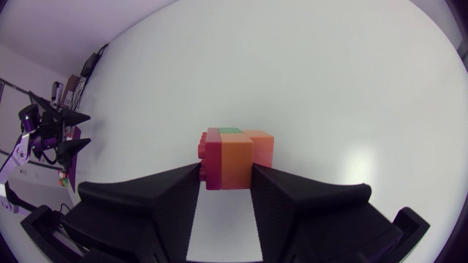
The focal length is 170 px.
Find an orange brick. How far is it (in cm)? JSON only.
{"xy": [236, 142], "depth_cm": 9.8}
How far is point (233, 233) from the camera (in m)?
0.18
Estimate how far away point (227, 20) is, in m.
0.29
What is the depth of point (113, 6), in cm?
45.0
